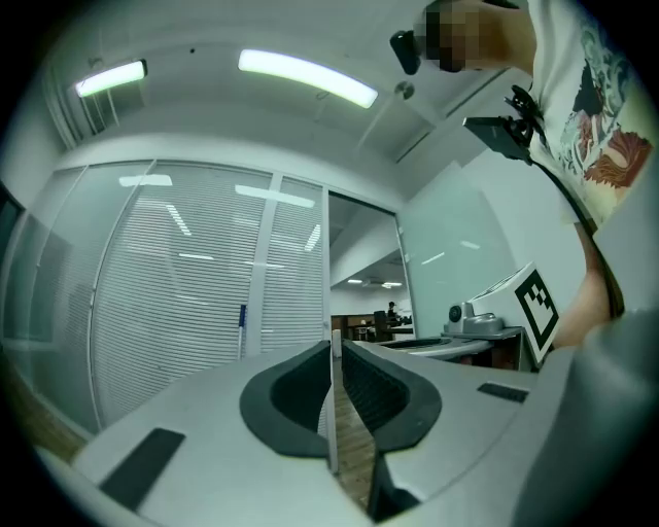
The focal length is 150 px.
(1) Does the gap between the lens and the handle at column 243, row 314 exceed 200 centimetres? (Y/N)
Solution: N
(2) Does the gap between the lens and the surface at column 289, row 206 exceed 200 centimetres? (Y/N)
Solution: N
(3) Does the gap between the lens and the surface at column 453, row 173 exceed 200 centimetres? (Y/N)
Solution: N
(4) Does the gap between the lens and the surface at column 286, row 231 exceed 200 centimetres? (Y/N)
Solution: N
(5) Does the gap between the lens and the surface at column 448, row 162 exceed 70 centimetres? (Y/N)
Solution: Y
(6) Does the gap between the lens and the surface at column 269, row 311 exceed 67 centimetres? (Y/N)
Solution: Y
